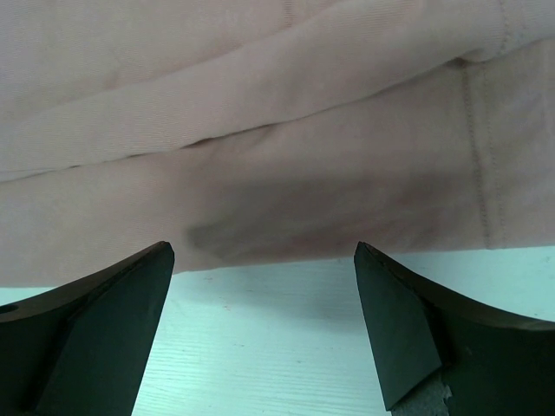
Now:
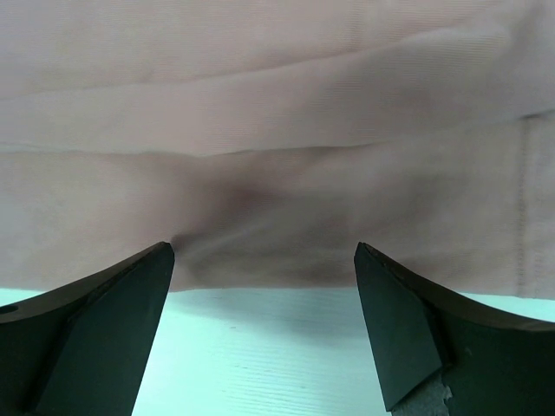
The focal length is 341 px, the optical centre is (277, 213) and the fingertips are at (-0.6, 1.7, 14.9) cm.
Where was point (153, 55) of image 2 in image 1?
[116, 60]
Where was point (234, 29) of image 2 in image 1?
[180, 25]
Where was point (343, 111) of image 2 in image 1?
[285, 86]
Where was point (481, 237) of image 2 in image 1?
[443, 192]
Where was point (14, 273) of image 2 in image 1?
[24, 271]
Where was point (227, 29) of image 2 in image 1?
[174, 26]
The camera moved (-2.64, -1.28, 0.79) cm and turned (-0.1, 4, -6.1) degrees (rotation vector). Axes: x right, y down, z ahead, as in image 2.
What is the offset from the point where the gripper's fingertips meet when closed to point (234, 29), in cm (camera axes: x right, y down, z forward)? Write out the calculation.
In image 1: (180, 25)
Lens distortion: small
Without the rotation = (180, 25) rotated by (0.1, -4, 6.1) degrees = (175, 10)
Shift in x = 175 − 234 = -59 px
Pixels from centre = 175 − 277 = -102 px
Depth = (focal length × move right − pixels from centre × move ahead) ÷ shift = (341 × (-2.64) − (-102) × 0.79) ÷ (-59) = (-900.24 − (-80.58)) ÷ (-59) = -819.66 ÷ (-59) = 13.9 cm
Right of the camera = (x − centre x) × depth ÷ focal length = (234 − 277) × 13.9 ÷ 341 = -1.8 cm
Down from the camera = (y − centre y) × depth ÷ focal length = (29 − 213) × 13.9 ÷ 341 = -7.5 cm
Offset = (right, down, depth) − fingertips = (-1.8, -7.5, 13.9) − (-0.6, 1.7, 14.9) = (-1.2, -9.2, -1.0) cm
Is that point where the fingertips would close? no
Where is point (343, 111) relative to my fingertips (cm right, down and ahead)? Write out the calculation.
In image 1: (285, 86)
Lens distortion: small
Without the rotation = (285, 86) rotated by (0.1, -4, 6.1) degrees = (275, 86)
Shift in x = 275 − 343 = -68 px
Pixels from centre = 275 − 277 = -2 px
Depth = (focal length × move right − pixels from centre × move ahead) ÷ shift = (341 × (-2.64) − (-2) × 0.79) ÷ (-68) = (-900.24 − (-1.58)) ÷ (-68) = -898.66 ÷ (-68) = 13.2 cm
Right of the camera = (x − centre x) × depth ÷ focal length = (343 − 277) × 13.2 ÷ 341 = 2.6 cm
Down from the camera = (y − centre y) × depth ÷ focal length = (111 − 213) × 13.2 ÷ 341 = -3.9 cm
Offset = (right, down, depth) − fingertips = (2.6, -3.9, 13.2) − (-0.6, 1.7, 14.9) = (3.2, -5.6, -1.7) cm
Is that point where the fingertips would close? no
